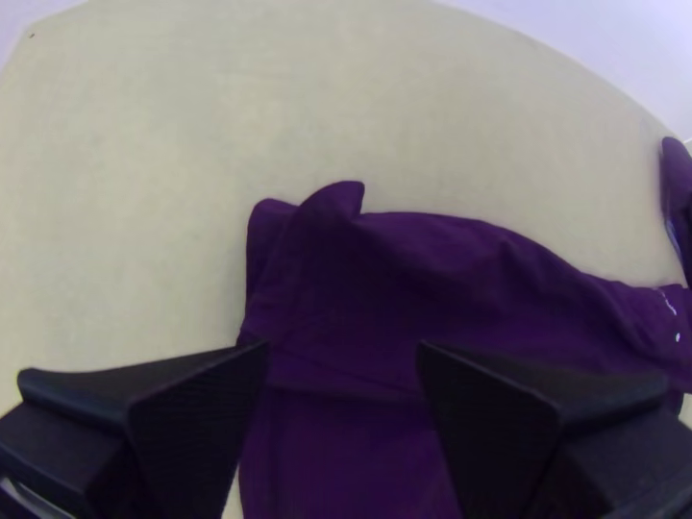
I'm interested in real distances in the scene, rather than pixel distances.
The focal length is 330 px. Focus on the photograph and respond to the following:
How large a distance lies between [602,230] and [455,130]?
0.20m

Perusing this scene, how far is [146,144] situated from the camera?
0.615 feet

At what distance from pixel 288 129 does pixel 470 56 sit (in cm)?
20.0

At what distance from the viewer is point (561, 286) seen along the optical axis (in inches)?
8.00

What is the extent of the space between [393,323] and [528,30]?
1.364 ft

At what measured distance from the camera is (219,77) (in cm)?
20.5

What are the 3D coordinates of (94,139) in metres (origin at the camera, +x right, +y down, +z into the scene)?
(-0.182, -0.088, 0.179)

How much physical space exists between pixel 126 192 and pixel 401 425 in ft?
0.75

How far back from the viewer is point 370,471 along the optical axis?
174 mm

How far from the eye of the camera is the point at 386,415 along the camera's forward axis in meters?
0.18

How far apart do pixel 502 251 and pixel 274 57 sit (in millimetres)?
214

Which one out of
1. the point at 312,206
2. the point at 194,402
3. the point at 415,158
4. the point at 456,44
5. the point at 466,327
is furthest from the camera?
the point at 456,44

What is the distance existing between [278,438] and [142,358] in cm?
9.5

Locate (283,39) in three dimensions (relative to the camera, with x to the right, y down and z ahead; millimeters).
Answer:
(-50, -176, 221)

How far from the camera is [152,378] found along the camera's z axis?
5.3cm

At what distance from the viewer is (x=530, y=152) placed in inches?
10.14

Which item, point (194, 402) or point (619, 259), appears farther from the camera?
point (619, 259)

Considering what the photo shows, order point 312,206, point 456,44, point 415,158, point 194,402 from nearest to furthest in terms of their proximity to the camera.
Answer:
1. point 194,402
2. point 312,206
3. point 415,158
4. point 456,44

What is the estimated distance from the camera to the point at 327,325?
16.6cm

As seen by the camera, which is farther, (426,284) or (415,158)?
(415,158)

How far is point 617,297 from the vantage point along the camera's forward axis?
0.23 m

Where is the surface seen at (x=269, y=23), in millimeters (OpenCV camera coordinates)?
(-63, -197, 221)
